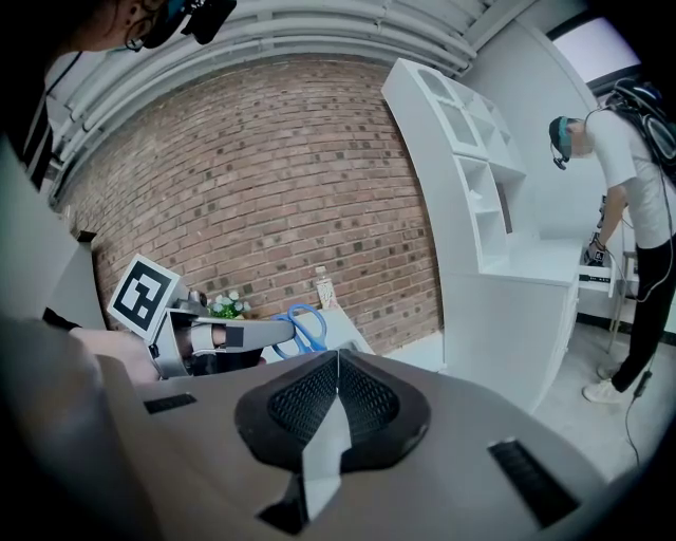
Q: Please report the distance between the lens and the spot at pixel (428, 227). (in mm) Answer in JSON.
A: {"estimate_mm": 798}
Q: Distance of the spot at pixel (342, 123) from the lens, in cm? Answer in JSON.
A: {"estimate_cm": 66.6}
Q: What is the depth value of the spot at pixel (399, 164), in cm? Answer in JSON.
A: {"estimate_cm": 74.2}
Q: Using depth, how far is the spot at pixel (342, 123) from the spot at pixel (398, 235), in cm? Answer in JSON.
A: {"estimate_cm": 67.3}
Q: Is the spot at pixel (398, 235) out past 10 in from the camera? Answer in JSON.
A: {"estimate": true}
